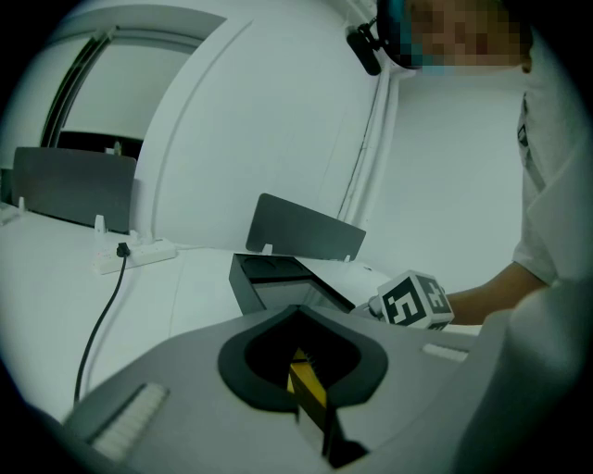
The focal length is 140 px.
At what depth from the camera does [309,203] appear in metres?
0.760

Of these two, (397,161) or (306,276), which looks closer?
(306,276)

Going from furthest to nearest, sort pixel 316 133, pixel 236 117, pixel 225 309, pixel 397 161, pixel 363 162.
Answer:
pixel 397 161
pixel 363 162
pixel 316 133
pixel 236 117
pixel 225 309

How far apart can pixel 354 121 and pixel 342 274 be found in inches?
38.70

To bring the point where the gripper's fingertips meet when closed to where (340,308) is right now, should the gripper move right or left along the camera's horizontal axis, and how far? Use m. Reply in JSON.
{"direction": "right", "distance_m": 0.089}

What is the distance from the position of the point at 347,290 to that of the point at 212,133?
2.629 ft

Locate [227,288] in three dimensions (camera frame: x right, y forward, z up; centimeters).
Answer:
(-17.0, 31.0, -12.9)

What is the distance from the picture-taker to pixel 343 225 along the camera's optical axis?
2.580 feet

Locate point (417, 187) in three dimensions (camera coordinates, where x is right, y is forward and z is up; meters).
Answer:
(0.873, 0.799, 0.353)

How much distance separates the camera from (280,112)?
512mm

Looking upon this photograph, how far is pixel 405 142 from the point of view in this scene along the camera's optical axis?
852 millimetres

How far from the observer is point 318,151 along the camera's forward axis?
683 millimetres

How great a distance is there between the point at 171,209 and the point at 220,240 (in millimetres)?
230

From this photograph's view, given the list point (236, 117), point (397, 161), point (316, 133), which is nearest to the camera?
point (236, 117)

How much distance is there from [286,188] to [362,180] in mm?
518

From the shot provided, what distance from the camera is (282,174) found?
2.038 feet

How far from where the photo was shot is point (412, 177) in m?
0.823

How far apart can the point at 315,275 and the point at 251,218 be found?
1.287ft

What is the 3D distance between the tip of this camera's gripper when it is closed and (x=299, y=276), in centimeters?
24.7

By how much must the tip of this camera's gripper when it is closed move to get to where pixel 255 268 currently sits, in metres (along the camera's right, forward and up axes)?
(-0.105, 0.203, -0.021)

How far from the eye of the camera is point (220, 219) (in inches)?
21.06

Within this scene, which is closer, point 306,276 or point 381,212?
point 306,276

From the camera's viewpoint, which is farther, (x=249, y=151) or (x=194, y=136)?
(x=249, y=151)

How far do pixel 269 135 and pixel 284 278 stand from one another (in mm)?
585

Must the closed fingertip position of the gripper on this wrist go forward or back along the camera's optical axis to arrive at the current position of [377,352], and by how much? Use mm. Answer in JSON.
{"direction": "back", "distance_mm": 68}

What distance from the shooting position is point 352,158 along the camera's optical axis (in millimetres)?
836

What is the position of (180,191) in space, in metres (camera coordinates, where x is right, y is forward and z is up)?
(-0.434, 0.418, 0.167)
